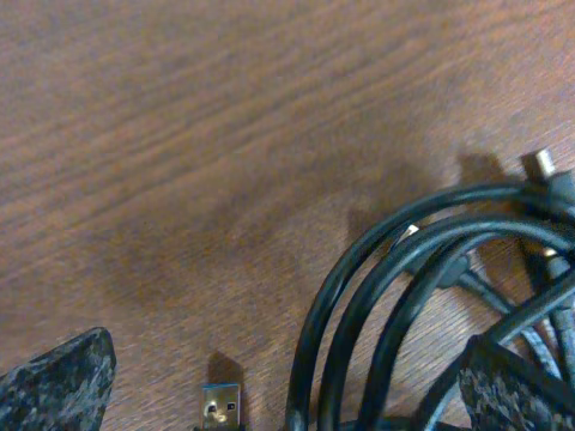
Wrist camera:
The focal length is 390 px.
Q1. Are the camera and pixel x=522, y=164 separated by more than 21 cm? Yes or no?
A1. No

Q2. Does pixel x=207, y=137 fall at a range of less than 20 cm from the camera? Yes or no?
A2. Yes

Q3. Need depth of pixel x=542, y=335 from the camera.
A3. About 14.2 cm

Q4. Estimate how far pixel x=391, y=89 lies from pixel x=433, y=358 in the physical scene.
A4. About 10.5 cm

